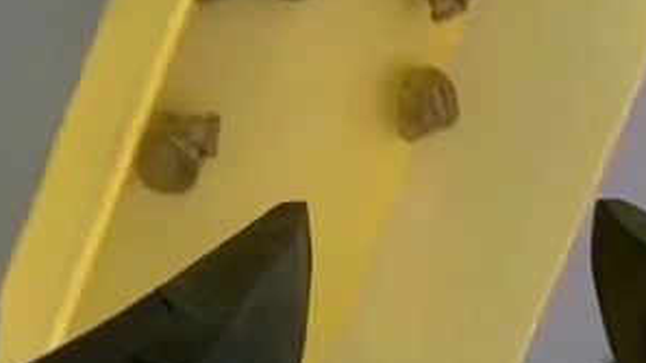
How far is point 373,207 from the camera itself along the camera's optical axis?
0.237m

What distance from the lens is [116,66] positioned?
14.9cm

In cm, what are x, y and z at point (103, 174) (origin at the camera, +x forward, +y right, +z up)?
(13.0, -3.8, 0.1)

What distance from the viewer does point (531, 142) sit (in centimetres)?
20.1

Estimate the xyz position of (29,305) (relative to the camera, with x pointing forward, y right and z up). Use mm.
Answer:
(166, -64, -27)

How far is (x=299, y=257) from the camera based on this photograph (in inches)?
3.72

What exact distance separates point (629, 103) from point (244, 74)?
0.105 m

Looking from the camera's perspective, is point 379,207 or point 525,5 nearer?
point 525,5

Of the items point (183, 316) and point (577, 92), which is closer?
point (183, 316)

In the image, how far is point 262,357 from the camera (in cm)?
8.1

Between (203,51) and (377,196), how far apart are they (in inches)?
3.08

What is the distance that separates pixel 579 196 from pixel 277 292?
12.6 centimetres

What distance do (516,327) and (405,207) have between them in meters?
0.056

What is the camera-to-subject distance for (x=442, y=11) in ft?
0.692

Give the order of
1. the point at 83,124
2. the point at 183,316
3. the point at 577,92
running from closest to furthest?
the point at 183,316
the point at 83,124
the point at 577,92

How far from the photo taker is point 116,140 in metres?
0.127

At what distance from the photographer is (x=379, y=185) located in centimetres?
23.5
